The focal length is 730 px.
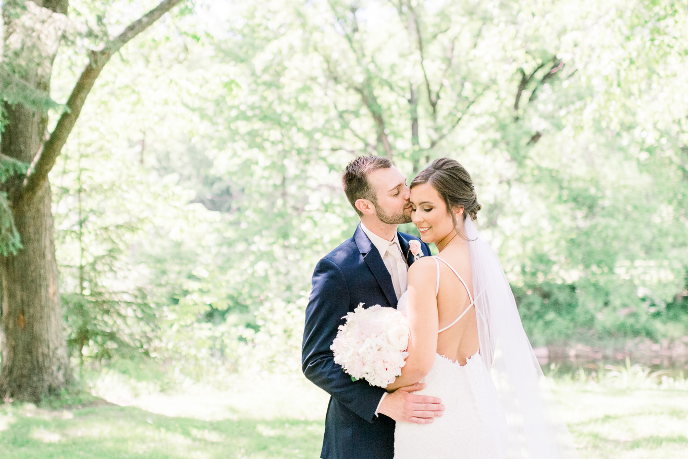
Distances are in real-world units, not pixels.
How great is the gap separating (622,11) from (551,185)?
9440 mm

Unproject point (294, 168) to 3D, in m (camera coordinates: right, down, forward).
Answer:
(-1.12, -1.37, 16.33)

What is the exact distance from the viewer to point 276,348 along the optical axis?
13300 mm

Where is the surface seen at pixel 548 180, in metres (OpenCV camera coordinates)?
(4.60, -1.12, 16.73)

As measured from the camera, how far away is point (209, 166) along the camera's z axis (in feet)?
97.8

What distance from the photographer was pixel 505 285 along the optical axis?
10.6ft

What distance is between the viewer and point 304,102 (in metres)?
16.0

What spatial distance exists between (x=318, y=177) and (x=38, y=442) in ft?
34.7

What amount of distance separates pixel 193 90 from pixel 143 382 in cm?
418

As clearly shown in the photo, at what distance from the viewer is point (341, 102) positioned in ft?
55.2

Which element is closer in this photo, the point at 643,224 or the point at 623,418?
the point at 623,418

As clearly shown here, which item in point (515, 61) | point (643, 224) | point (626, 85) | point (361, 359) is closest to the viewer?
point (361, 359)

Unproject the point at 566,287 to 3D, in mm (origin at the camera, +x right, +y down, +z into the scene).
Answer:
(6126, 1595, 20605)

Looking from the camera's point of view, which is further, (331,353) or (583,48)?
(583,48)

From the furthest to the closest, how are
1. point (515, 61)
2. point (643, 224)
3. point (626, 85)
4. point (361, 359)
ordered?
point (643, 224), point (515, 61), point (626, 85), point (361, 359)

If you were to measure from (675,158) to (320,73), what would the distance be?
31.5ft

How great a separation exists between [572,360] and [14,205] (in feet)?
51.3

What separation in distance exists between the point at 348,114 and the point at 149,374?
837cm

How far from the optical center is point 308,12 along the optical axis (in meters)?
15.9

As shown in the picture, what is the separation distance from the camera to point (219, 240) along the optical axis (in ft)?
54.9

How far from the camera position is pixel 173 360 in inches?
445

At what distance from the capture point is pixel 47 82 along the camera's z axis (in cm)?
719

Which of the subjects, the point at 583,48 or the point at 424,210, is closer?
the point at 424,210
